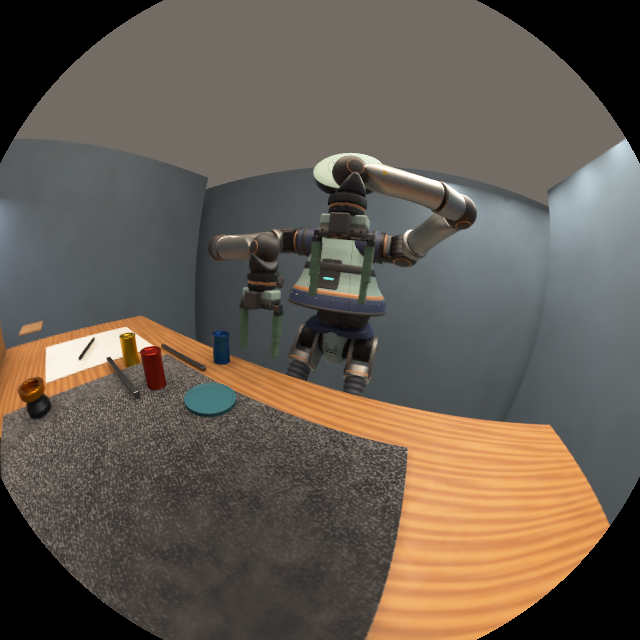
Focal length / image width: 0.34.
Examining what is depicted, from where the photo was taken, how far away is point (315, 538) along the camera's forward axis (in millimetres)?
140

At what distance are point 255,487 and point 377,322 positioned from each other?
1.375 metres

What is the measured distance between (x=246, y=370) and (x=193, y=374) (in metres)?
0.136

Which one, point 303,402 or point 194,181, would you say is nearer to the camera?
point 303,402

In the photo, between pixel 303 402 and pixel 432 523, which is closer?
pixel 432 523

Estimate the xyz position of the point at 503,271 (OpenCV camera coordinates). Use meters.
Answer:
(1.260, -0.333, 1.068)

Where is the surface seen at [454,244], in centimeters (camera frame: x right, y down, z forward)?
(89.8, -50.4, 117.8)

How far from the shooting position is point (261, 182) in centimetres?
160.2

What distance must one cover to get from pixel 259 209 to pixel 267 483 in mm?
1916

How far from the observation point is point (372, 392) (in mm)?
1575

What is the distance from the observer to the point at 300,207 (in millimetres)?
1521

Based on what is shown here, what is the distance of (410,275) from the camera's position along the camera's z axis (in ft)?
4.371

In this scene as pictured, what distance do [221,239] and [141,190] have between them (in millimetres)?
1388

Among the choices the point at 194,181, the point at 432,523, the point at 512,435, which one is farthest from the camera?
the point at 194,181

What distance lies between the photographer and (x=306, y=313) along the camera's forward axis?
1.661m

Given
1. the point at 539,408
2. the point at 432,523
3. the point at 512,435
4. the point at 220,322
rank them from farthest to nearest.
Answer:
the point at 220,322
the point at 539,408
the point at 512,435
the point at 432,523

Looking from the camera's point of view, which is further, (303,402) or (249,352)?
(249,352)

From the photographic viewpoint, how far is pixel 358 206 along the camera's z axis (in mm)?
317

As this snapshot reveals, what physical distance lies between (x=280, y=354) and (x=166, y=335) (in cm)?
123.0

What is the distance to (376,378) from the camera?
1544 millimetres

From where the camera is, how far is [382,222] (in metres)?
1.331

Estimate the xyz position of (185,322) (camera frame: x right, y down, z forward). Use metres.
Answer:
(-1.279, 0.024, 1.766)

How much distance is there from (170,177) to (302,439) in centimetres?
203.7
